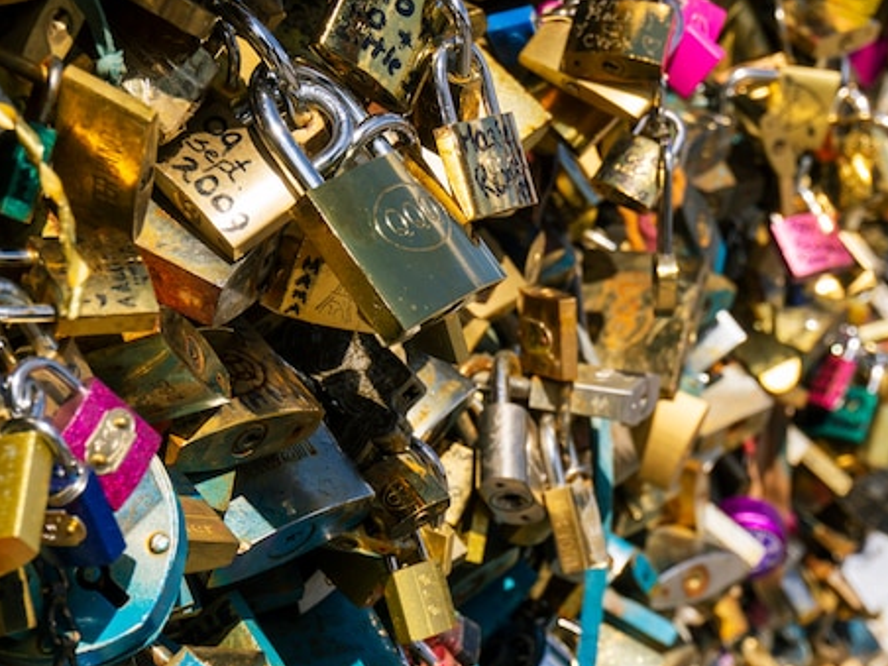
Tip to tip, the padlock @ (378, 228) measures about 8cm.
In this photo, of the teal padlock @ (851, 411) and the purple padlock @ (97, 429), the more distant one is the teal padlock.
